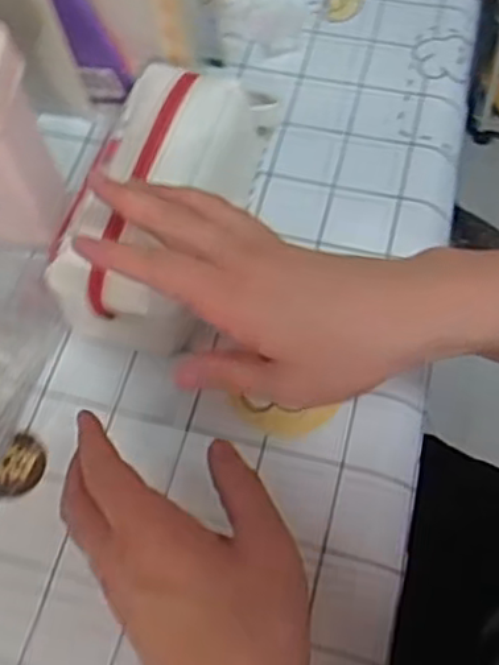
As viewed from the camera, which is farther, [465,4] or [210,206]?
[465,4]

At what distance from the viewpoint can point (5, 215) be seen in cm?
55.0

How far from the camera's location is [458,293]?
1.307ft

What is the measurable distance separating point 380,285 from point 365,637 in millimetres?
202

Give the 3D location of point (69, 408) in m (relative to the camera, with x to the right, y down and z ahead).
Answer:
(-0.115, 0.046, 0.546)

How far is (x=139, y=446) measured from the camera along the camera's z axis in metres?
0.52

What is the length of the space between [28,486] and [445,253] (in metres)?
0.29

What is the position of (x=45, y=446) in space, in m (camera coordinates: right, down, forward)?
(-0.127, 0.069, 0.536)

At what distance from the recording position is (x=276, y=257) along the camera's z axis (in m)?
0.42

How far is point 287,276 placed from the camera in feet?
1.33

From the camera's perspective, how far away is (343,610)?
1.586 ft

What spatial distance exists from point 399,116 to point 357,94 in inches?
1.56

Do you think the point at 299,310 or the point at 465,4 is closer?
the point at 299,310

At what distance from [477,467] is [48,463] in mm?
376

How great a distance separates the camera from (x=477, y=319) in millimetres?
394

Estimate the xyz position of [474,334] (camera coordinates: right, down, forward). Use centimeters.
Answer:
(10.7, 0.0, 39.3)

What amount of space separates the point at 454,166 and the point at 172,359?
0.832ft

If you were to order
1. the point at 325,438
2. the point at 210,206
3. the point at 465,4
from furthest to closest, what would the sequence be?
the point at 465,4 > the point at 325,438 > the point at 210,206

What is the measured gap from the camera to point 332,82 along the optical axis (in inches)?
25.34

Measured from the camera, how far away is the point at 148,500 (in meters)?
0.38

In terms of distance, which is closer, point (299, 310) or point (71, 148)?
point (299, 310)

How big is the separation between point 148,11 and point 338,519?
35.0cm

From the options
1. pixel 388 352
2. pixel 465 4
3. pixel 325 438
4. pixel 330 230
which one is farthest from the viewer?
pixel 465 4
